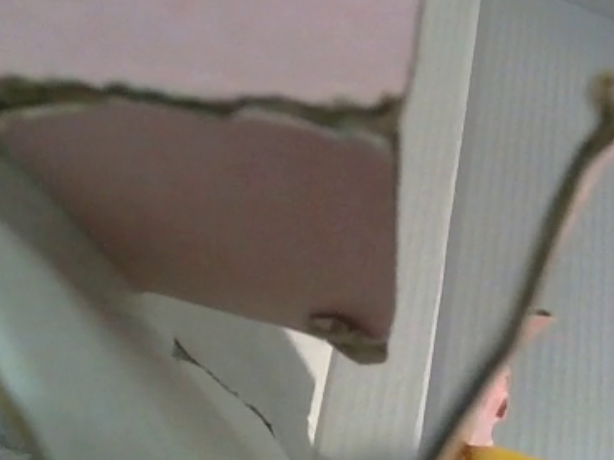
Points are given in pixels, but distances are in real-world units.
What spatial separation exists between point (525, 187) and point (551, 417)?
0.245 ft

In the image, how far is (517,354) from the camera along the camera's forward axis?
0.631 feet

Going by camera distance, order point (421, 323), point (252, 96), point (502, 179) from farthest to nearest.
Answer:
point (502, 179), point (421, 323), point (252, 96)

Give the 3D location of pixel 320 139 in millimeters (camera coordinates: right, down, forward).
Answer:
(1, -6, 40)

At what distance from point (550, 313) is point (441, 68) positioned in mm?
90

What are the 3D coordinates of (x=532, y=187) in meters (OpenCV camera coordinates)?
(0.076, -0.014, 0.214)

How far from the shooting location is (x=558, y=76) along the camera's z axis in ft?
0.761

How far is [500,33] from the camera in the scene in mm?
232

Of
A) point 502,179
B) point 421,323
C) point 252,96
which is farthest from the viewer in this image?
point 502,179

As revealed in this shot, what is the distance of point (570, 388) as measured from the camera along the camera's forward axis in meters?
0.193

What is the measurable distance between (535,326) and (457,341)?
26mm

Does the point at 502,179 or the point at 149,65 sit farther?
the point at 502,179

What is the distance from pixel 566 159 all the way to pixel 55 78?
209 mm

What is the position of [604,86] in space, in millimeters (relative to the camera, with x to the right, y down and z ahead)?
(111, -53, 234)

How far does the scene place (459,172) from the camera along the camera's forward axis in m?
0.210

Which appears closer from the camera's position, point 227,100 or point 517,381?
point 227,100

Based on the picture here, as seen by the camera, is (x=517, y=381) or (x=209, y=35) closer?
(x=209, y=35)

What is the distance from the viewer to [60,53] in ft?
0.136

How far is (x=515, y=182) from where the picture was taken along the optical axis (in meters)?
0.213

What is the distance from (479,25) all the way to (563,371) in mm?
125

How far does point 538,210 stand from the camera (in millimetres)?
211

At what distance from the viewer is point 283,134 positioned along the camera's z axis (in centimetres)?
4.0
